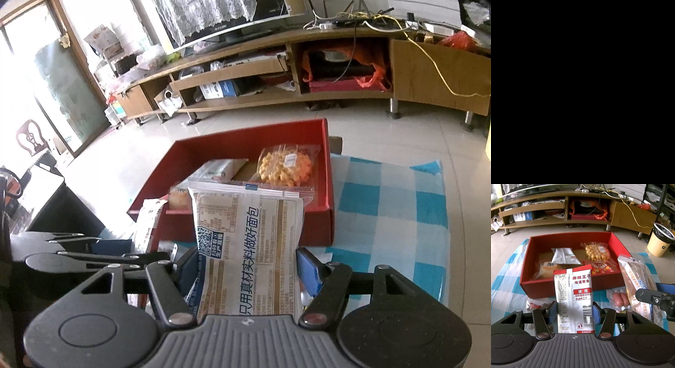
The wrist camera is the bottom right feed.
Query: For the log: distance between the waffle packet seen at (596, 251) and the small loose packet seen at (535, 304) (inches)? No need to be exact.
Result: 9 inches.
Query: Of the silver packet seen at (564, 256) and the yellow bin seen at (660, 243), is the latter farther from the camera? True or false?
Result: True.
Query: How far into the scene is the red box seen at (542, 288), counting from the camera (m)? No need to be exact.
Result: 0.21 meters.
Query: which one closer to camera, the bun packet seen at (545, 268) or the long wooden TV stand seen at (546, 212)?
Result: The bun packet.
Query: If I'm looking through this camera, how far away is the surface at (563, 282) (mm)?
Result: 155 millimeters.
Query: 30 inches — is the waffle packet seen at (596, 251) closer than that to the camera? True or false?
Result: True.
